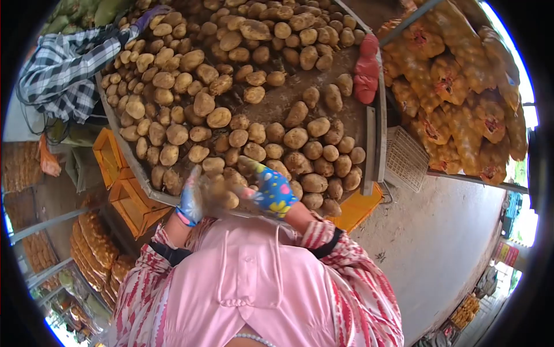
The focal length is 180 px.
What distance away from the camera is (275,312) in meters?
0.165

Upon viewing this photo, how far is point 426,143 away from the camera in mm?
1147

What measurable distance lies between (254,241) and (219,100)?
1.359 ft

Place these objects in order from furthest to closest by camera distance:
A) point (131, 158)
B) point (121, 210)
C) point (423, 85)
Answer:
point (423, 85) → point (121, 210) → point (131, 158)

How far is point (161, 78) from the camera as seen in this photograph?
1.288 ft

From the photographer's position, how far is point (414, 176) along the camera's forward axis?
3.786 ft

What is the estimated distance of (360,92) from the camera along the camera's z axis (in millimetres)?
489

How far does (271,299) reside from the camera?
181mm

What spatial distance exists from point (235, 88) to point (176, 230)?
1.416 ft

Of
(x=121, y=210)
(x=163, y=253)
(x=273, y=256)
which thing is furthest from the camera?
(x=121, y=210)

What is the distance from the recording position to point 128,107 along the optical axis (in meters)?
0.396

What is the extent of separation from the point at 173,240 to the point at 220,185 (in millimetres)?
175

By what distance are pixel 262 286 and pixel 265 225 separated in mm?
188

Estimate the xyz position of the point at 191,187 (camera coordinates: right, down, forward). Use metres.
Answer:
(-0.177, 0.038, 0.360)

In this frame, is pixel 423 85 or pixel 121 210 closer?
pixel 121 210

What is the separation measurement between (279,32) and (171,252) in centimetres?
64.2

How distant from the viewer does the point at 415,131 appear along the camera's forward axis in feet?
4.009

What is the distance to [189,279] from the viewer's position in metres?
0.191

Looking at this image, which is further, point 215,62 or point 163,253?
point 215,62

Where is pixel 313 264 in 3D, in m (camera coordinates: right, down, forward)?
(0.066, 0.149, 0.246)

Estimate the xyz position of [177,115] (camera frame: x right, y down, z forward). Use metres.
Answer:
(-0.280, -0.161, 0.454)

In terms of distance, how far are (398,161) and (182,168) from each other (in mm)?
1378
